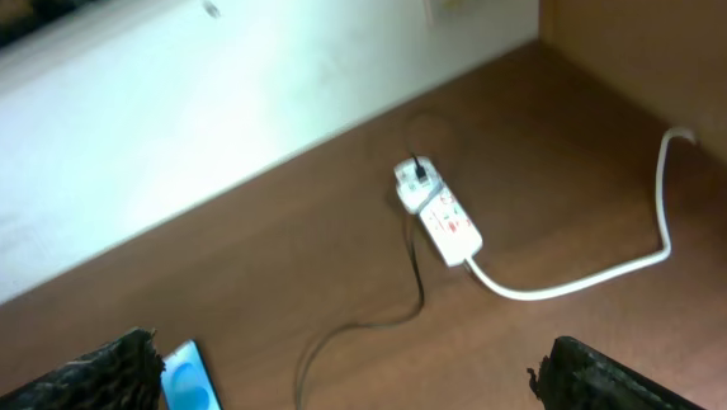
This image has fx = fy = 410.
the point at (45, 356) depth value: 75.4 centimeters
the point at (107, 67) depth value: 63.4 centimeters
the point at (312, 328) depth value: 63.9 centimeters
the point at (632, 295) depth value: 54.1 centimeters
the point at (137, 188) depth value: 80.2 centimeters
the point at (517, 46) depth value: 89.6 centimeters
